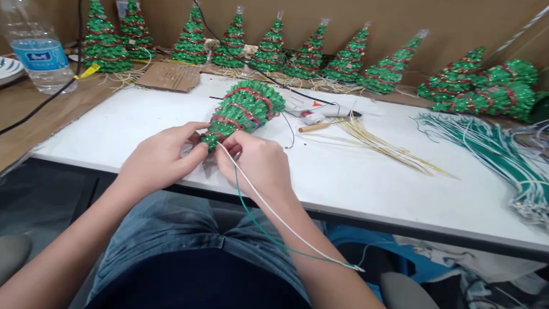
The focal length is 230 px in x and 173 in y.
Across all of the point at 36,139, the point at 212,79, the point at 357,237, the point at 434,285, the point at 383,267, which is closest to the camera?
the point at 36,139

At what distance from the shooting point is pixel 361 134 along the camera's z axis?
17.80 inches

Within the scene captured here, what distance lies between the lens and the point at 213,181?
0.906 ft

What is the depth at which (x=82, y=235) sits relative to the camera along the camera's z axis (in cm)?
20.4

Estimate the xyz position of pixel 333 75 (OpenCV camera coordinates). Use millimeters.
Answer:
(159, -289, 640)

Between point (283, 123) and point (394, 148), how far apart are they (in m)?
0.178

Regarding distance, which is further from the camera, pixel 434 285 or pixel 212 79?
pixel 434 285

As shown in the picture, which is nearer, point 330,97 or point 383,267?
point 330,97

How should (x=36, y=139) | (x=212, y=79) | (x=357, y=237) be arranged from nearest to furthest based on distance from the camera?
(x=36, y=139) → (x=212, y=79) → (x=357, y=237)

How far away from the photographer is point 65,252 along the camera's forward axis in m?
0.200

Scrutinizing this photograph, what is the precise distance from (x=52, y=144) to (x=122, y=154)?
94mm

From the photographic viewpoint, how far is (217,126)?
0.296 m

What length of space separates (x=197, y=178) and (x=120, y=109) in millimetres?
222

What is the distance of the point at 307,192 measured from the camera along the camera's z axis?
1.008 feet

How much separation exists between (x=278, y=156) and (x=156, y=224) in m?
0.324

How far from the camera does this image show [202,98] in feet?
1.392

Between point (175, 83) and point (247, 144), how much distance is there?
0.319 meters

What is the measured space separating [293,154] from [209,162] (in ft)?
0.425

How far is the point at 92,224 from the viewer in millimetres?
208

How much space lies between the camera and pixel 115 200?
0.216m

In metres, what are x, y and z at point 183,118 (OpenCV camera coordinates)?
(-0.153, -0.078, 0.359)

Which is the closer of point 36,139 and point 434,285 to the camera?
point 36,139

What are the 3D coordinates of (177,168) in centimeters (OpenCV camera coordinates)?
(-10.4, 2.0, 23.4)
